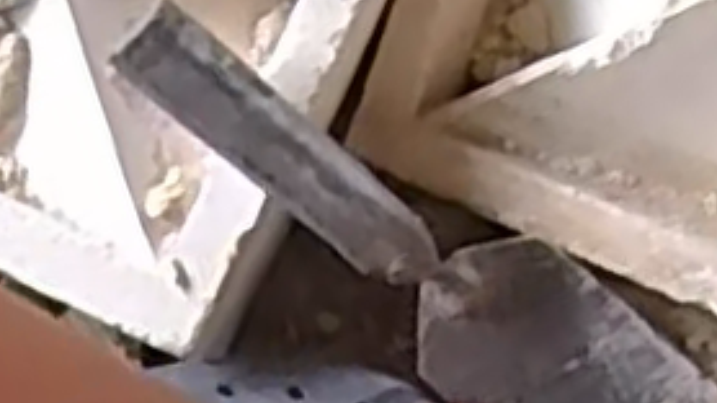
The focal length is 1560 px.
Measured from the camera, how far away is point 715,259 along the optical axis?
0.550 m

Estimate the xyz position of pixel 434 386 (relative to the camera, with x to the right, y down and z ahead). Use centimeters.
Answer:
(2.8, 6.8, 57.3)

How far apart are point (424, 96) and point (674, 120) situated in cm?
9.4

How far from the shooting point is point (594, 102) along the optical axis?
1.870ft

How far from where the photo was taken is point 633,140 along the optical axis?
579 millimetres

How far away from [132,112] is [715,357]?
0.241 metres

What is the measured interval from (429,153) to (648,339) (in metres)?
0.108

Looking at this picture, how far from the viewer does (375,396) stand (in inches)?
21.96

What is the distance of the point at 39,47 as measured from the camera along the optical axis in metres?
0.567

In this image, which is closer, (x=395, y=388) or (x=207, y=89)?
(x=207, y=89)

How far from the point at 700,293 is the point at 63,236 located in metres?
0.225

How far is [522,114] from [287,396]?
134 mm

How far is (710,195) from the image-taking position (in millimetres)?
592

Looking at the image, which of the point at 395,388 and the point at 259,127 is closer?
the point at 259,127

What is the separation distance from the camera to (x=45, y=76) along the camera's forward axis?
0.572 metres

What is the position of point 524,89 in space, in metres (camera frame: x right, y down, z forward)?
(0.061, -0.041, 0.571)

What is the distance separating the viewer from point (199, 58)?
1.641ft

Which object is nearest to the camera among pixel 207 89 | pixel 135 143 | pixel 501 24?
pixel 207 89

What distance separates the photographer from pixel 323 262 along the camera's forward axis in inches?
24.95

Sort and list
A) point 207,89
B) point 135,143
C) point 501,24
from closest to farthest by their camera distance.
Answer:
point 207,89 < point 135,143 < point 501,24

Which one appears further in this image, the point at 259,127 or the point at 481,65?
the point at 481,65

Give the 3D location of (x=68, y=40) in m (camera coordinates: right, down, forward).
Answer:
(-0.103, -0.057, 0.568)

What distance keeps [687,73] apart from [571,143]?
2.02 inches
